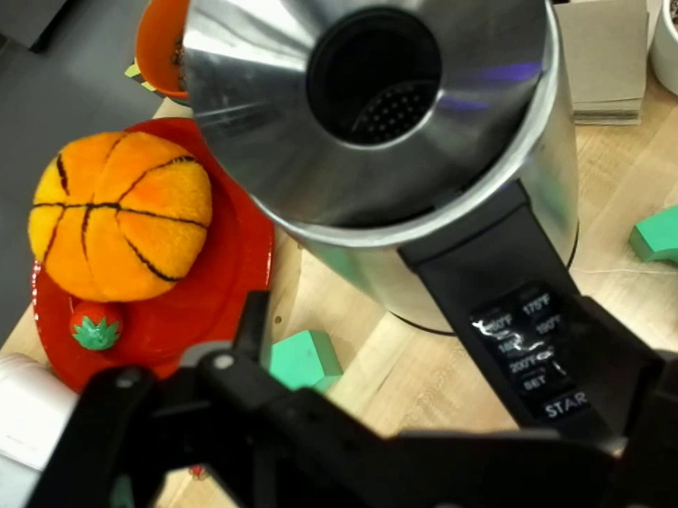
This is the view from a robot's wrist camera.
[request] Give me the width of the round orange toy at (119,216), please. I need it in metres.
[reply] 0.14 metres
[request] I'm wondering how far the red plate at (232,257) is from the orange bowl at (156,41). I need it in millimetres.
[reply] 201 millimetres
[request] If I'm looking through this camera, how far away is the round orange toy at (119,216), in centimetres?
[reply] 37 centimetres
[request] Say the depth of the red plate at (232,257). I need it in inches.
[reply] 17 inches
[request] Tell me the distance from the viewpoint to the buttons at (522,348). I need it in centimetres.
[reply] 16 centimetres
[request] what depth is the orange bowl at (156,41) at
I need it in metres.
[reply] 0.45 metres
